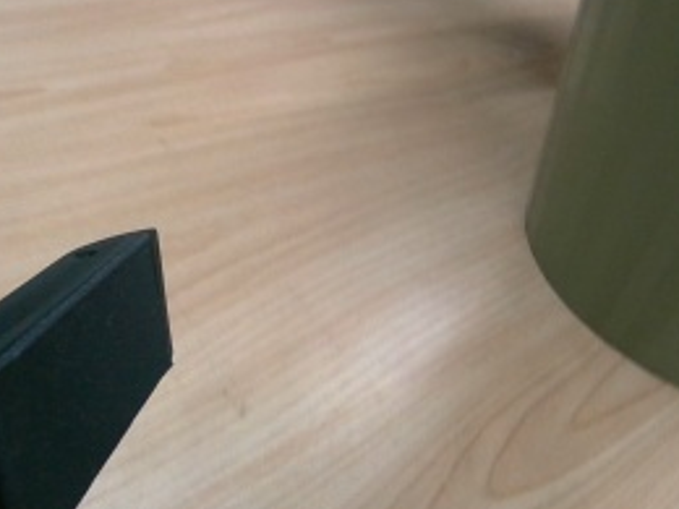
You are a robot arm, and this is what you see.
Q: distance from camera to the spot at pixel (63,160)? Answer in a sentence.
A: The estimated depth of the spot at pixel (63,160) from the camera is 25.6 cm.
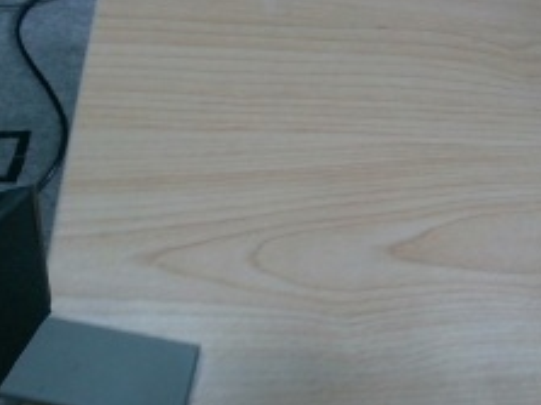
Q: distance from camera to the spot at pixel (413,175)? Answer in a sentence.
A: The estimated depth of the spot at pixel (413,175) from the camera is 18.6 cm.
